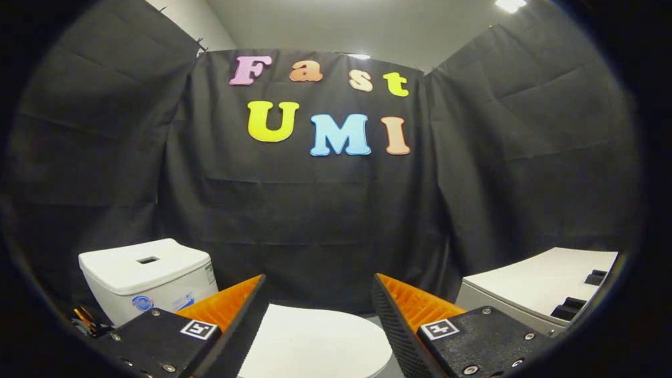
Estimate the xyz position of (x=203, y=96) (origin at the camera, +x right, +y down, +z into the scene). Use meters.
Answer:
(-0.912, -0.733, 1.177)

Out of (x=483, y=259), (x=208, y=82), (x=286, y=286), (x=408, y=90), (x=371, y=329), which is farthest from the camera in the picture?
(x=408, y=90)

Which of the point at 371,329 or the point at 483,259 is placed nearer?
the point at 371,329

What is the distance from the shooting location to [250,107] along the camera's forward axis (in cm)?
129.2

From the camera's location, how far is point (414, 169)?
1.347 meters

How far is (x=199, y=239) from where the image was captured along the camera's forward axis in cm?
99.4

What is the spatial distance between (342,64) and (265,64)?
622 millimetres

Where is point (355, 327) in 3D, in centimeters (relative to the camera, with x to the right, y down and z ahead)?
(4.7, 35.3, 39.2)

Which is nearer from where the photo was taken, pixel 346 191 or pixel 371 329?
pixel 371 329

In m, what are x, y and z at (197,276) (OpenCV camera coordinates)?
(-0.333, 0.246, 0.411)

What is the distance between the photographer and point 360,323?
1.328 feet

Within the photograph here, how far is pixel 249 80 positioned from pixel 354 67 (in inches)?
32.85

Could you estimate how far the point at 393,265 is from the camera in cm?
121.4

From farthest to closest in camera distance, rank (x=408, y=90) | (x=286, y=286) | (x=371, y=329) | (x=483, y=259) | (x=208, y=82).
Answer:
(x=408, y=90) > (x=208, y=82) > (x=286, y=286) > (x=483, y=259) > (x=371, y=329)

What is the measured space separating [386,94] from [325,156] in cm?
76.4

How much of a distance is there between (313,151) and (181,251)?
99.4 cm

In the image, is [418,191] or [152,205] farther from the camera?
[418,191]

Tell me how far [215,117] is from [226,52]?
81.8cm

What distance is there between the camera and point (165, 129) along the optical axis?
1035 millimetres

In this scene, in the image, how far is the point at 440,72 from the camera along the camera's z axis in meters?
1.417

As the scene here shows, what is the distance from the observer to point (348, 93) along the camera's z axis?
1.420 metres

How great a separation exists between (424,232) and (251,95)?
1563 millimetres

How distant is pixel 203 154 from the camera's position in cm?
111.6
